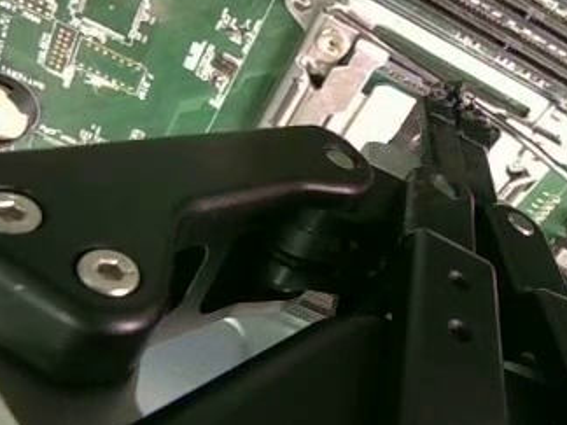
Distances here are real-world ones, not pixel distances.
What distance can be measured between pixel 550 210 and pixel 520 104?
4.2 centimetres

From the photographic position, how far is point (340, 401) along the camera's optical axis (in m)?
0.076

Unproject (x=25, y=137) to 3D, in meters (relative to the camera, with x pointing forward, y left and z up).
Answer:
(0.234, 0.081, 0.024)

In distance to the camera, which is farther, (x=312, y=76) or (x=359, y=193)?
(x=312, y=76)

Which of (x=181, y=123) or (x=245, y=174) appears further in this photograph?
(x=181, y=123)

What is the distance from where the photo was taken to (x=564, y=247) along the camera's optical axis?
0.218 meters

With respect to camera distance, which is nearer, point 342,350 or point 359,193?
point 342,350

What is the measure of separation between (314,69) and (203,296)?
111mm

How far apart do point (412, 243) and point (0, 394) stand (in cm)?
5.3

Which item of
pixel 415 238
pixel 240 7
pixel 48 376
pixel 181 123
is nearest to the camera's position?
pixel 48 376

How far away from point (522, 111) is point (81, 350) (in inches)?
6.27

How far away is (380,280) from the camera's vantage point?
0.101 metres

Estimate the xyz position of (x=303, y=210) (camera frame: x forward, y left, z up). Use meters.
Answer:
(0.105, -0.003, 0.000)

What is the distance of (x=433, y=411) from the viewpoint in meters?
0.069

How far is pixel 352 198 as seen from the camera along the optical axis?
10.7 cm

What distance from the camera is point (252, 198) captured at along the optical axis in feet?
0.316

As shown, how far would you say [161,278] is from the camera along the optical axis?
77mm

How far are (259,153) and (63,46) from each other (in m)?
0.129

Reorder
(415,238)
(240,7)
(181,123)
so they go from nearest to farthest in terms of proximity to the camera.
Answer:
1. (415,238)
2. (240,7)
3. (181,123)

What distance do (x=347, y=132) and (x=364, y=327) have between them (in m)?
0.122

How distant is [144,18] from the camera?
201mm

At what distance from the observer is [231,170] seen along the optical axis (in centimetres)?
9.8

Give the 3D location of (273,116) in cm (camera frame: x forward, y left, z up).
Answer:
(20.7, 0.2, 2.9)
